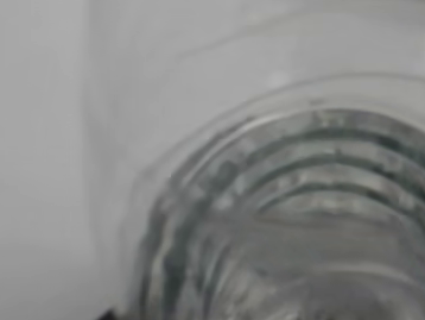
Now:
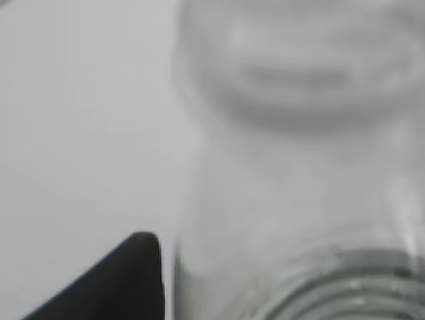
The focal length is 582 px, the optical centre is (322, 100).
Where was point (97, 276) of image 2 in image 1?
on the gripper
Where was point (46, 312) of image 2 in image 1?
on the gripper
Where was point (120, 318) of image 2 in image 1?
on the gripper
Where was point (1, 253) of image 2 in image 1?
out of view
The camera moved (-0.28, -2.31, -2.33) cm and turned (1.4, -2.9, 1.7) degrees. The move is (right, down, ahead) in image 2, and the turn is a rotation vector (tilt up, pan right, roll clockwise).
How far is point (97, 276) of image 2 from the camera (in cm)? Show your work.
Match in image 1: it moves with the camera, so can't triangulate
Estimated depth ~ 9.8 cm
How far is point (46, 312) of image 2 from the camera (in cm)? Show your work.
Match in image 1: it moves with the camera, so can't triangulate
Estimated depth ~ 8.8 cm
